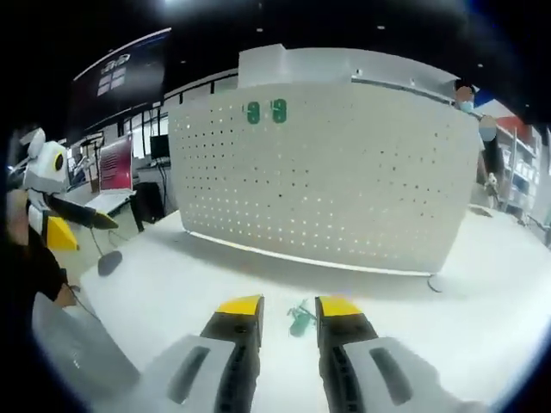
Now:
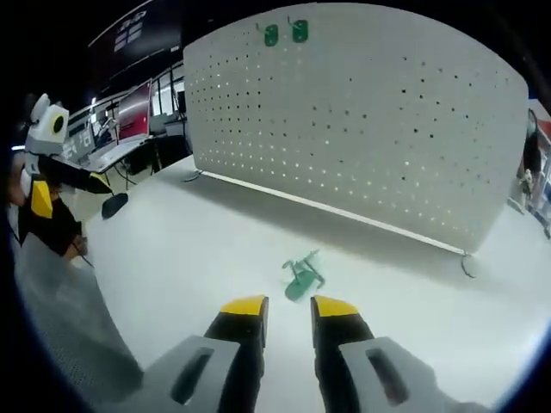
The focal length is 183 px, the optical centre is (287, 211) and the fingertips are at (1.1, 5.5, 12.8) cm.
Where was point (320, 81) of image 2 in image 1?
[297, 150]
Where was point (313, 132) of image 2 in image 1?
[293, 191]
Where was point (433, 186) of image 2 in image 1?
[399, 224]
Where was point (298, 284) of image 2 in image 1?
[298, 324]
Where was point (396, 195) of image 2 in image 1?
[369, 235]
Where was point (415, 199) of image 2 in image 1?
[386, 236]
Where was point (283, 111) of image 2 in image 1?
[266, 175]
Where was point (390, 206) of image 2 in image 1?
[364, 244]
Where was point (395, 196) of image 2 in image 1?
[368, 236]
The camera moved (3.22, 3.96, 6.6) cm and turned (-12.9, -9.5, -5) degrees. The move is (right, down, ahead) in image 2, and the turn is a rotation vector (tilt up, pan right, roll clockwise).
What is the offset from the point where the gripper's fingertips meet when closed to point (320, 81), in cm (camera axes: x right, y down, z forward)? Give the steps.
Same point in image 1: (297, 150)
Lens distortion: too large to triangulate
Estimated depth ≈ 21.5 cm
Right of the camera ≈ 4.9 cm
Down from the camera ≈ -19.1 cm
Offset = (right, down, depth) - fingertips = (4.9, -19.1, 21.5) - (1.1, 5.5, 12.8) = (3.8, -24.6, 8.7) cm
Between the fingers? no
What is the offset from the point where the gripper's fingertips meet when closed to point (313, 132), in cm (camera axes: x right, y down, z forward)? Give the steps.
Same point in image 1: (293, 191)
Lens distortion: too large to triangulate
Estimated depth ≈ 26.9 cm
Right of the camera ≈ 4.2 cm
Down from the camera ≈ -12.4 cm
Offset = (right, down, depth) - fingertips = (4.2, -12.4, 26.9) - (1.1, 5.5, 12.8) = (3.1, -17.9, 14.1) cm
Between the fingers? no
